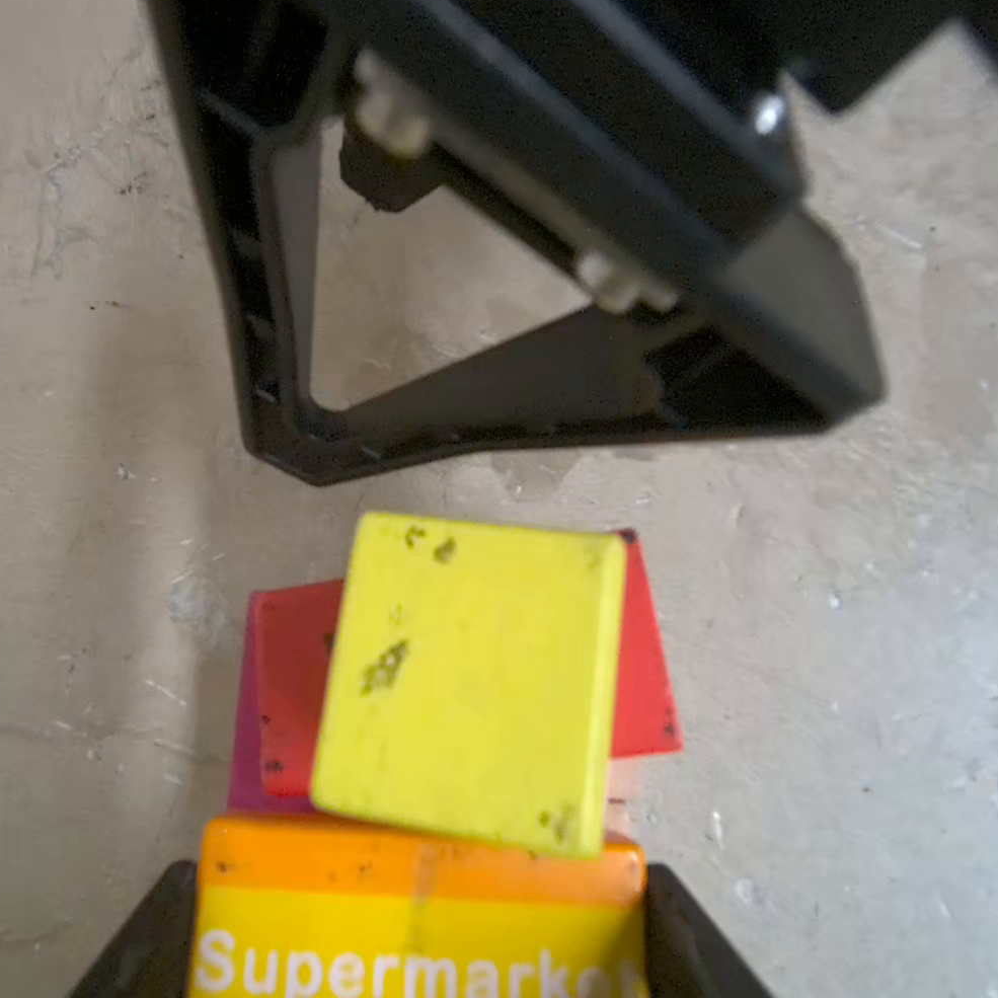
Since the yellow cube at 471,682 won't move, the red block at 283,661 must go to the right in the image to meet it.
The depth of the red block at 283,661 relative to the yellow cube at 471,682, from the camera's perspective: farther.
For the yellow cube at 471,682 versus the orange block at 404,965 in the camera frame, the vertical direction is up.
